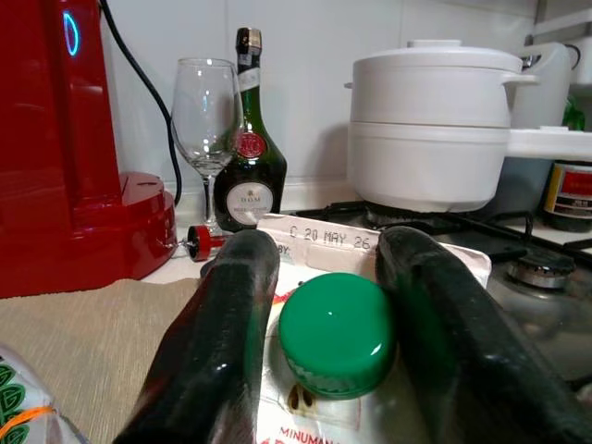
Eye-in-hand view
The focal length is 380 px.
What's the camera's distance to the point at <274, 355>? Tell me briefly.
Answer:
The point at <274, 355> sits about 8.9 centimeters away.
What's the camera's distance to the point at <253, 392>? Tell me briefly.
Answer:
The point at <253, 392> sits about 6.5 centimeters away.
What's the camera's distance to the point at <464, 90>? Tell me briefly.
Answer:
The point at <464, 90> sits about 38.9 centimeters away.
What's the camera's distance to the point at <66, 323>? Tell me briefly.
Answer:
The point at <66, 323> sits about 26.4 centimeters away.
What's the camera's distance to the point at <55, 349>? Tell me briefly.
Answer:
The point at <55, 349> sits about 23.3 centimeters away.
